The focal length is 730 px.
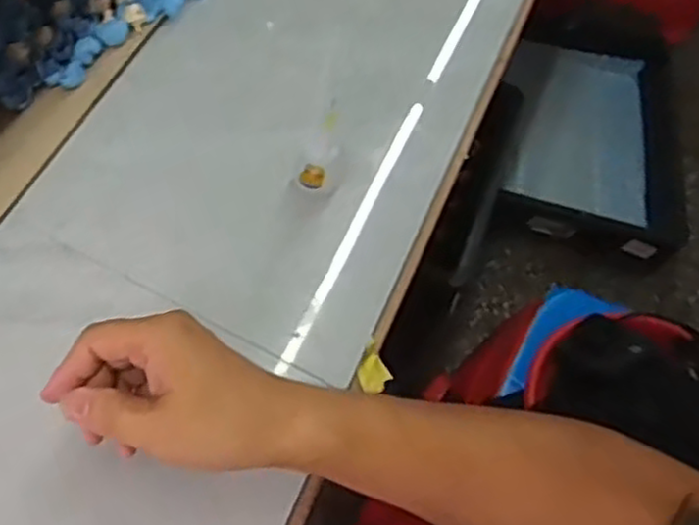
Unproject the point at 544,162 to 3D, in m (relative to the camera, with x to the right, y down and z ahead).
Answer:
(0.390, -0.214, 1.586)

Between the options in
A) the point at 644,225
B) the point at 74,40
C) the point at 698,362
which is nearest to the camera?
the point at 74,40

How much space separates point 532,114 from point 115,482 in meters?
1.35

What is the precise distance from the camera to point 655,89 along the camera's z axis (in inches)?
64.60

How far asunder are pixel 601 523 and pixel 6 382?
36.1 cm

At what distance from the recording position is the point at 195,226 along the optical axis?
1.820 feet

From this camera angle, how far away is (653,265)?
1.48 meters

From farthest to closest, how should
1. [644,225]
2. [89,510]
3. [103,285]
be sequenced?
[644,225], [103,285], [89,510]

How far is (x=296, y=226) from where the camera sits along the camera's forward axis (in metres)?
0.58

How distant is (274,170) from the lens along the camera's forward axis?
1.935 feet

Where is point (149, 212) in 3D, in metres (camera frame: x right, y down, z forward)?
(-0.156, -0.038, 0.552)

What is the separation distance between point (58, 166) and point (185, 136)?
0.11m

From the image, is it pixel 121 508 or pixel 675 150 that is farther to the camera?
pixel 675 150

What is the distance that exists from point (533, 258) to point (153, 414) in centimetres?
116.4

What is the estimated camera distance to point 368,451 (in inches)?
16.38

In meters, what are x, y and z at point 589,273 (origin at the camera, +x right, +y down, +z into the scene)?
(0.431, 0.009, 1.477)

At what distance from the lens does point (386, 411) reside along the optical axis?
428 millimetres

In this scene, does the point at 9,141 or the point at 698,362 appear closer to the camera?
the point at 9,141

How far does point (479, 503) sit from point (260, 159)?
0.952ft

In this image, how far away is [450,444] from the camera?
0.44 meters

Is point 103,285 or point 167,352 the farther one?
point 103,285

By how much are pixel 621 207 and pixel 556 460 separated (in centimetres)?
117.1

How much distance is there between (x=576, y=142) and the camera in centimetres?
160.9
